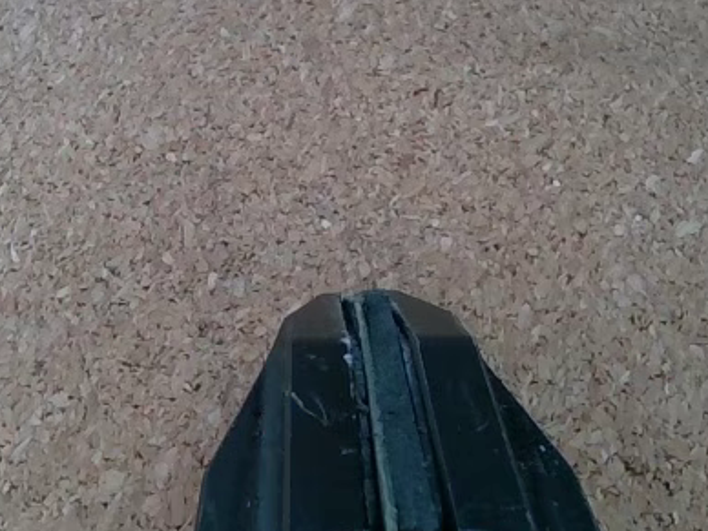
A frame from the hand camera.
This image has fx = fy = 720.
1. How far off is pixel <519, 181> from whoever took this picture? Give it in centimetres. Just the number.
12.1
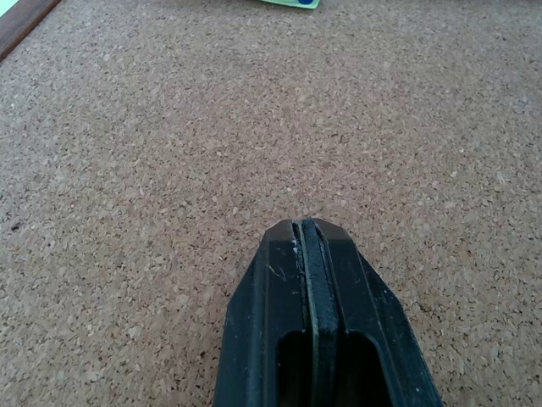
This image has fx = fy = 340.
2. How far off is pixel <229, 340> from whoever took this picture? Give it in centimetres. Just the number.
6.0
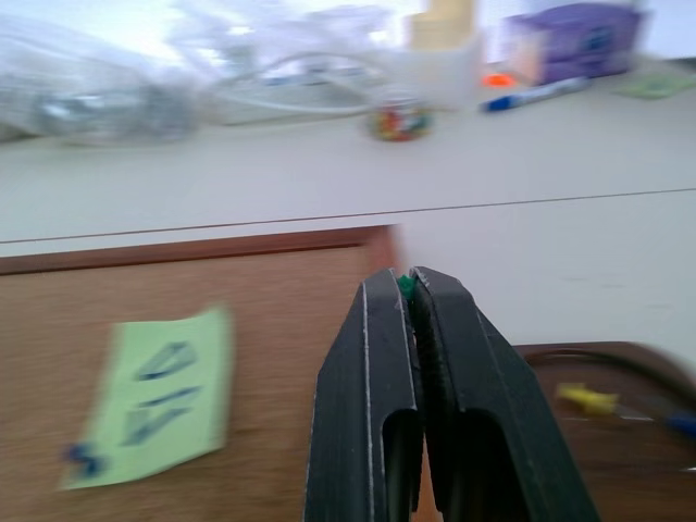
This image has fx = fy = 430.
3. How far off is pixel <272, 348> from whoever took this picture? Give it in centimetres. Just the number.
18.6
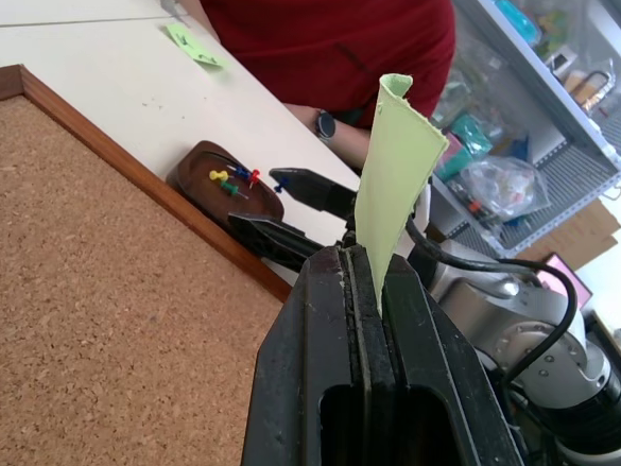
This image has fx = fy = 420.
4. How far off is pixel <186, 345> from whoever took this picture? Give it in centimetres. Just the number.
20.0
